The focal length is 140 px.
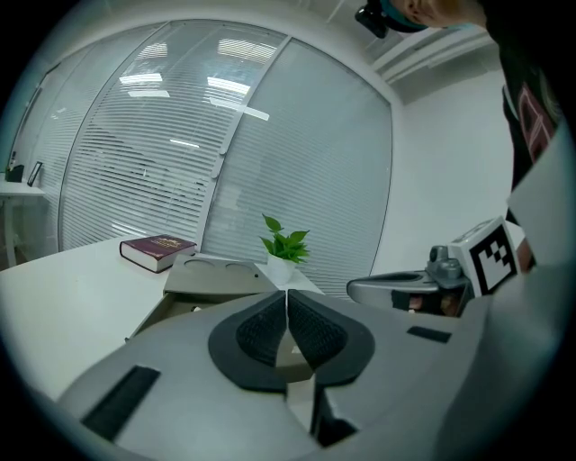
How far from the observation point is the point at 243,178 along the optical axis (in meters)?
0.549

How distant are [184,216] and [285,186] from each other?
1.514 feet

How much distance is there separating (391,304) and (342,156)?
2.665 feet

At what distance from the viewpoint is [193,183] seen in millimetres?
478

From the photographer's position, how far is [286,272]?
0.438 m

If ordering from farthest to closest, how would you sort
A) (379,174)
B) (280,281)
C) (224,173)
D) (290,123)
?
1. (379,174)
2. (290,123)
3. (224,173)
4. (280,281)

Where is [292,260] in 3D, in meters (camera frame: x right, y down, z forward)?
(0.018, 0.103, 0.428)

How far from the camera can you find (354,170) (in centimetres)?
74.4

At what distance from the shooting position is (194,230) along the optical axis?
1.636ft

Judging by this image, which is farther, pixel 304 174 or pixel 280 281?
pixel 304 174

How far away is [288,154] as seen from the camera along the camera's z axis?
1.974ft

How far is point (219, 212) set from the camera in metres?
0.531

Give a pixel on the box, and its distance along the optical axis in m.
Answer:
(193,289), 0.204 m

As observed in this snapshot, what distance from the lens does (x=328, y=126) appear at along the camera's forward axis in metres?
0.656

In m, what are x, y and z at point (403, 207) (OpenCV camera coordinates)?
(0.822, -0.149, 0.782)

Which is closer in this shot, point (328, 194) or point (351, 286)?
point (351, 286)

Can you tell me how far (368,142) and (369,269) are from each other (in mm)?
911

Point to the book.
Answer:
(157,252)

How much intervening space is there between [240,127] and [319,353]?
0.736 m
